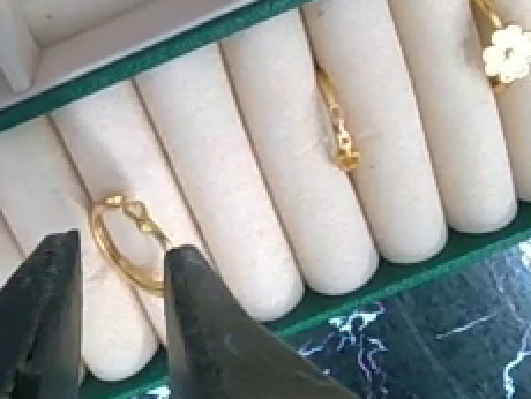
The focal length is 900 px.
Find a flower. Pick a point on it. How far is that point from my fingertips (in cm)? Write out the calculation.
Where the fingertips would meet: pixel (127, 256), depth ≈ 14.9 cm
Flower: pixel (513, 49), depth ≈ 15.9 cm
Ahead = object depth - fingertip depth = 15.9 - 14.9 = 1.0 cm
Right of the fingertips ≈ 6.8 cm
Down from the fingertips ≈ -3.5 cm
Straight-line distance = sqrt(ahead^2 + right^2 + down^2) = sqrt(1.0^2 + 6.8^2 + (-3.5)^2) = 7.7 cm
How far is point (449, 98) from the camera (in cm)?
16.7
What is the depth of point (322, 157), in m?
0.170
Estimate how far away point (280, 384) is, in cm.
8.3
